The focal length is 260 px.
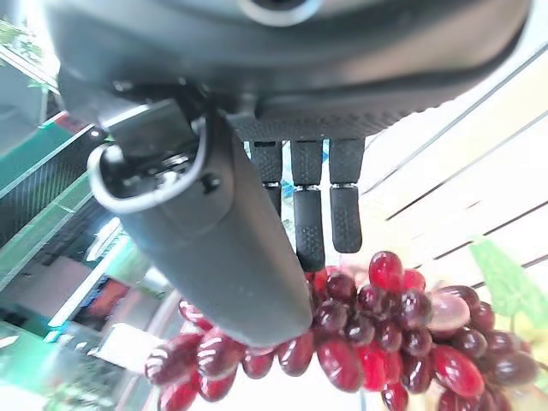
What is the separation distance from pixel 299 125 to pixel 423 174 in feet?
1.15

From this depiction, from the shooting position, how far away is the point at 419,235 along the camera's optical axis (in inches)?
16.23

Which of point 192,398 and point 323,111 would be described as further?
point 192,398

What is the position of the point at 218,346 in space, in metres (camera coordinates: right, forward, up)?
(-0.025, 0.117, -0.061)

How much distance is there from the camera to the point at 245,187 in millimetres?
61

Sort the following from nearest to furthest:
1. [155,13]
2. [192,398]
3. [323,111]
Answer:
[155,13]
[323,111]
[192,398]

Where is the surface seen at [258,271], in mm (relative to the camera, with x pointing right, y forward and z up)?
(-4, 69, -16)

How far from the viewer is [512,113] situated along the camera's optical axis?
0.29 m

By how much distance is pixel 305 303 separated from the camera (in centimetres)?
9.5

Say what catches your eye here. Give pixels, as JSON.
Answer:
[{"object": "berries", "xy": [377, 335]}]

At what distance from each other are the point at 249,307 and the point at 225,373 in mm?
64

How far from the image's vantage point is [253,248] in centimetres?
6.6

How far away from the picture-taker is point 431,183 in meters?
0.36

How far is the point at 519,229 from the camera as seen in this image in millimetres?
320

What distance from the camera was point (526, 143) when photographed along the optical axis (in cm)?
30.4

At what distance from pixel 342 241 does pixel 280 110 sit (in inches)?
3.43

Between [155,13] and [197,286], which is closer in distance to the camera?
[155,13]

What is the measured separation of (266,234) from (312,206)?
7.0 cm
